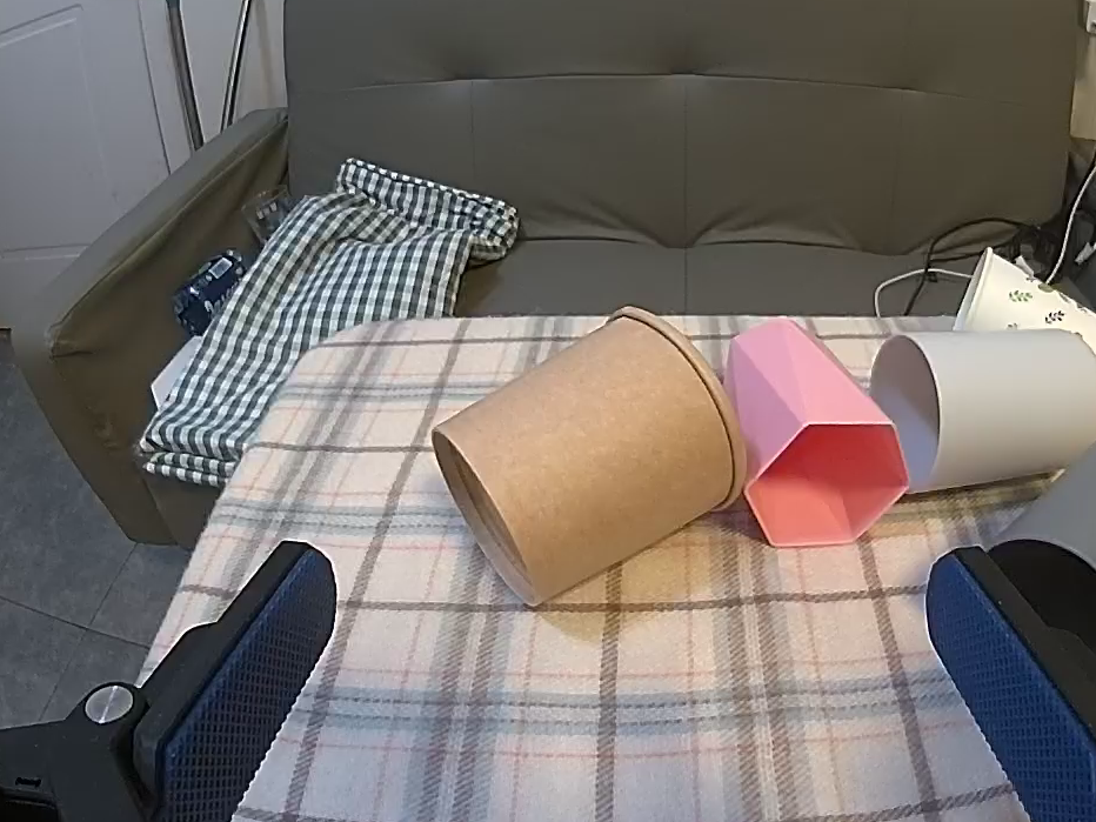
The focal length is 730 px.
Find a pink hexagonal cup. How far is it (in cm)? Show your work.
Pixel: (821, 445)
Edge pixels: (799, 326), (836, 542)
Span in the image = √((836 − 799)² + (542 − 326)²) = 219 px
Physical span ≈ 9.5 cm
Depth = focal length × physical span / span in the image = 730 × 9.5 / 219 = 31.7 cm
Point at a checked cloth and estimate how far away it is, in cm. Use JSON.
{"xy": [376, 248], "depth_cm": 81.3}
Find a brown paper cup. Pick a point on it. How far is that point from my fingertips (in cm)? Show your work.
Where the fingertips would meet: at (627, 534), depth ≈ 13.1 cm
Brown paper cup: at (612, 445), depth ≈ 23.3 cm
Forward = object depth − fingertip depth = 23.3 − 13.1 = 10.2 cm
Right of the fingertips ≈ -0.5 cm
Down from the fingertips ≈ -0.3 cm
Straight-line distance = √(forward² + right² + down²) = √(10.2² + (-0.5)² + (-0.3)²) = 10.2 cm
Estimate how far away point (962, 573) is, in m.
0.097
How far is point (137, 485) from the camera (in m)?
0.670
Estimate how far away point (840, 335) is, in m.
0.414
